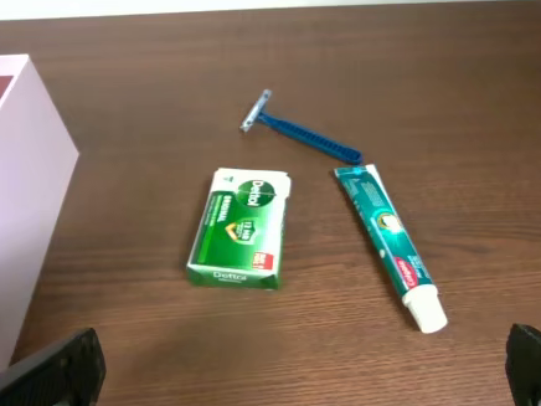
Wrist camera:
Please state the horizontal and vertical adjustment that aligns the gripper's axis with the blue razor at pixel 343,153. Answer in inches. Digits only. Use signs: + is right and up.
[+1.6, -1.3]

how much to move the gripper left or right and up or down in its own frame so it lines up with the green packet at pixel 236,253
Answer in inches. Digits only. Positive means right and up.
[-1.5, -2.5]

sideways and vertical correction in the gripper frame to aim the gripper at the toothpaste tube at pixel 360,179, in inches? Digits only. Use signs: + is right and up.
[+2.0, -1.7]

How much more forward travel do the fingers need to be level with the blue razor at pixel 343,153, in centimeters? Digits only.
26.0

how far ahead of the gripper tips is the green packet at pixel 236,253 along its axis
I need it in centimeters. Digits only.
14.6

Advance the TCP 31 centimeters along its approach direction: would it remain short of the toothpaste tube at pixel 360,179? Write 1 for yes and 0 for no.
0

